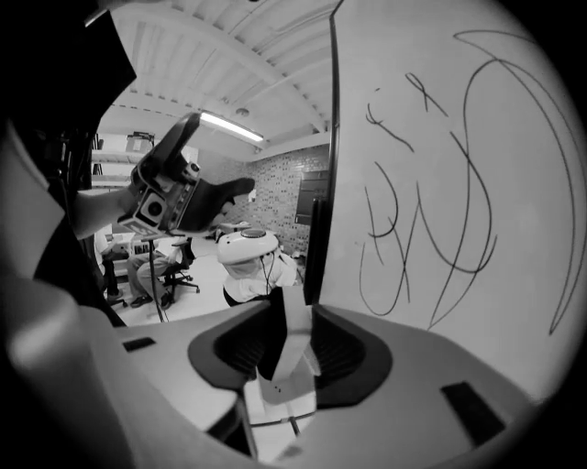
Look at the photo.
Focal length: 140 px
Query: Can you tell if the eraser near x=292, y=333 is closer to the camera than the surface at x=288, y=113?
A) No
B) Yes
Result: B)
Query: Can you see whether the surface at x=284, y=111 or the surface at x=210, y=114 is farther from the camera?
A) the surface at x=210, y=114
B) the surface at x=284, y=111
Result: B)
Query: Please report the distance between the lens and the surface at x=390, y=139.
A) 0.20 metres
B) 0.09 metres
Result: B)
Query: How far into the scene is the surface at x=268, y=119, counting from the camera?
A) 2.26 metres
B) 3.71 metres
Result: A)
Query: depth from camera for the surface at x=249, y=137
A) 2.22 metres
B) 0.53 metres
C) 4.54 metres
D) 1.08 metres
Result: A)
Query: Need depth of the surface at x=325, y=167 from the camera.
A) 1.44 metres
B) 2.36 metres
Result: B)
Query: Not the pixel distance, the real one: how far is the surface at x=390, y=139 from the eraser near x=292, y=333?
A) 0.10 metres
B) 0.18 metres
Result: B)
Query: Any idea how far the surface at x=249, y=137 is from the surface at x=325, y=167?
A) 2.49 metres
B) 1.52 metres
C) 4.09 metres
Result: B)
